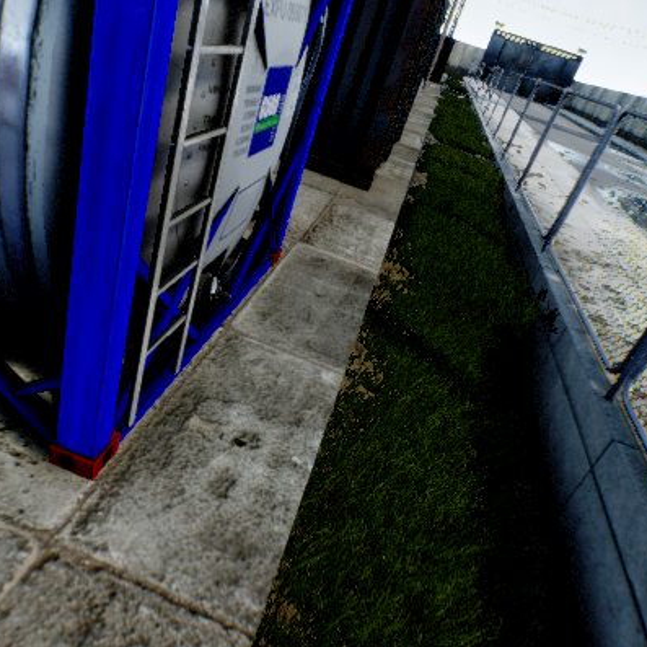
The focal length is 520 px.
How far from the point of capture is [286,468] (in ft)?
9.52

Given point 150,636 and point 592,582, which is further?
point 592,582

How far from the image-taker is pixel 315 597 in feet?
9.60

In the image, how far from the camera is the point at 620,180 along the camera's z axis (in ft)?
66.3

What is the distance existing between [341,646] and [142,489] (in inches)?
52.3

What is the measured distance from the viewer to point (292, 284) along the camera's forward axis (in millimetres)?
4670

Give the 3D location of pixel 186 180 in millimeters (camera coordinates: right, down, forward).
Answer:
(-641, -674, 2367)

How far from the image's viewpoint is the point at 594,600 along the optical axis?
373cm

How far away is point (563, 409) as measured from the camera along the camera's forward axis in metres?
5.14

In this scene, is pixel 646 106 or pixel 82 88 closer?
pixel 82 88

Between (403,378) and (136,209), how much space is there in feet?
11.6

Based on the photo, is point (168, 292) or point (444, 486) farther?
point (444, 486)

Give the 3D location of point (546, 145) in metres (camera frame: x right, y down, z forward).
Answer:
(9.15, -7.36, 21.26)

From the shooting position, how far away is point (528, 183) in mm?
12593

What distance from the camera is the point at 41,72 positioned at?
1.64 m

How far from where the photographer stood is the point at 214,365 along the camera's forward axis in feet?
11.2

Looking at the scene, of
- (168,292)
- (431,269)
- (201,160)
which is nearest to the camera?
(201,160)

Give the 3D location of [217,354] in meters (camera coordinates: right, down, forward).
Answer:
(-0.72, 0.20, 3.52)

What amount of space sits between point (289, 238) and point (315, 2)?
2.63 metres

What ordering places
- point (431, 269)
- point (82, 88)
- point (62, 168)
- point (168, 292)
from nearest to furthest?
point (82, 88) < point (62, 168) < point (168, 292) < point (431, 269)

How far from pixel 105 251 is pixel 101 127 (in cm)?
45

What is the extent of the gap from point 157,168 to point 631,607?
3680 millimetres

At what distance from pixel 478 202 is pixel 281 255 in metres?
6.06
